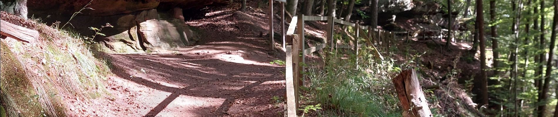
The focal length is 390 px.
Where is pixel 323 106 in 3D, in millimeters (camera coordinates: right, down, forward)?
(567, 611, 4926)

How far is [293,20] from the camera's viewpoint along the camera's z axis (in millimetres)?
5320

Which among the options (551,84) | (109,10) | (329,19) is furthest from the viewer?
(551,84)

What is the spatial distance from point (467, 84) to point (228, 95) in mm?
11424

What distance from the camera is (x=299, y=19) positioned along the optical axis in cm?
532

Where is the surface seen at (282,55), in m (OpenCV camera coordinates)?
(0.11, -0.10, 12.84)

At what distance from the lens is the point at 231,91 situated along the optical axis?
6727 millimetres

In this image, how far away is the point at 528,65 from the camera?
51.3 feet

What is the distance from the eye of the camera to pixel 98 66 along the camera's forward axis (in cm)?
584

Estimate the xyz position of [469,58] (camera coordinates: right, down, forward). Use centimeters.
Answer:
(1034, 1, 2097)

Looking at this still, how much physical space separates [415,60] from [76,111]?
39.5 ft

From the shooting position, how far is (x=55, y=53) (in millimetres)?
4973

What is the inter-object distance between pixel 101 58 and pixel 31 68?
2.06 metres

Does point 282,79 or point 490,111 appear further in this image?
point 490,111

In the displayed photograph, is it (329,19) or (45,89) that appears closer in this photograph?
(45,89)

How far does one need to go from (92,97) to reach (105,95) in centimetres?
28

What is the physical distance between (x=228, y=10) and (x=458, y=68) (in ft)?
37.5

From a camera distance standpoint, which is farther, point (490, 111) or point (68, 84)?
point (490, 111)

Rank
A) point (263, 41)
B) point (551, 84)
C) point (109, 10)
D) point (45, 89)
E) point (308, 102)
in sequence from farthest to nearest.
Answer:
point (551, 84) > point (263, 41) > point (109, 10) > point (308, 102) > point (45, 89)

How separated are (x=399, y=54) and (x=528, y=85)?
6.30m

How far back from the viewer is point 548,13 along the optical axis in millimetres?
14289

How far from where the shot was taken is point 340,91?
504 cm

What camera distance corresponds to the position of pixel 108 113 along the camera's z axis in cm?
466
